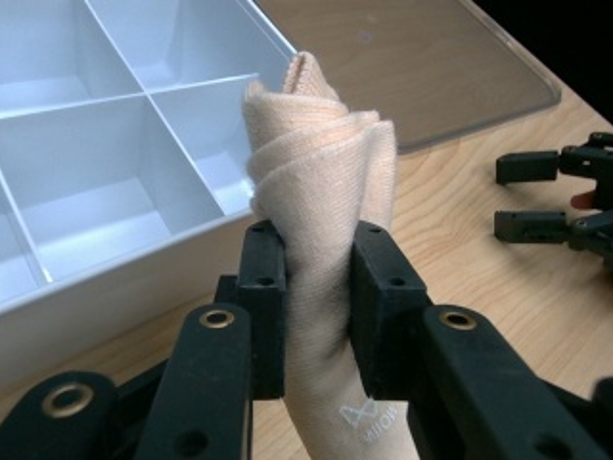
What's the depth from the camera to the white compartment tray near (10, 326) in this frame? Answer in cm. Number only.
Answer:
9.7
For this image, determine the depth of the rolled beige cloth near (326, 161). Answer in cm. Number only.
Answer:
8.1
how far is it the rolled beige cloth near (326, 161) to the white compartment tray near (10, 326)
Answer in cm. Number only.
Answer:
8.7
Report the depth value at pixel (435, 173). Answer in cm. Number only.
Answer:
31.2
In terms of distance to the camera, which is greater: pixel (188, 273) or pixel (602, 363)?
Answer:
pixel (602, 363)
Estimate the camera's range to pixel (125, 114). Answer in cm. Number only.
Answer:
16.8
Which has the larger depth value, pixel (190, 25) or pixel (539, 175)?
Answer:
pixel (539, 175)
